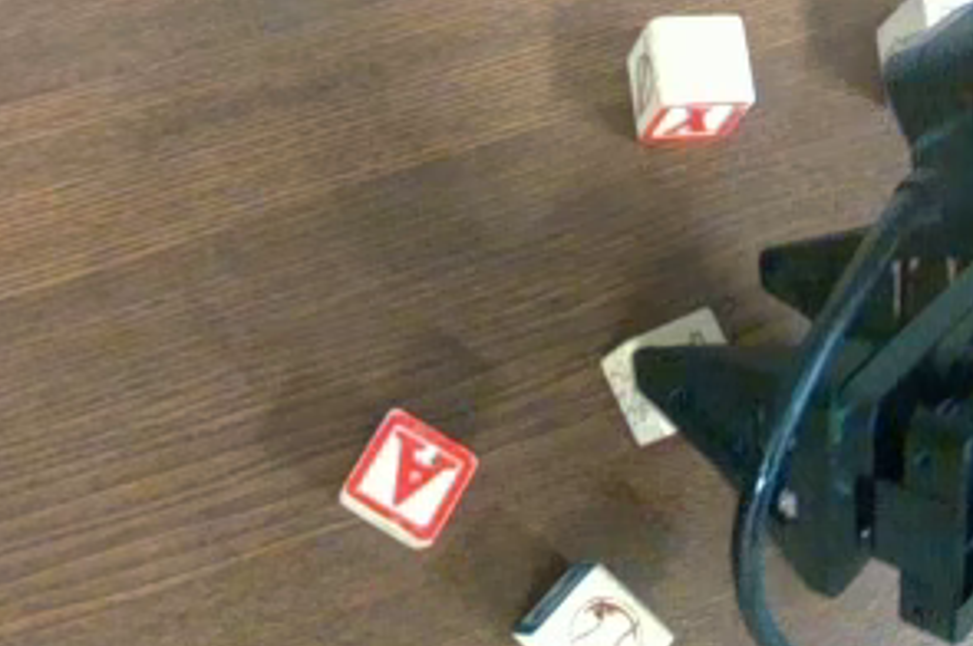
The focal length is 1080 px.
Let's figure out how wide the red-faced cube seen at (410, 479) is. Give it in inches. Answer in JSON.
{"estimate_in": 1.2}

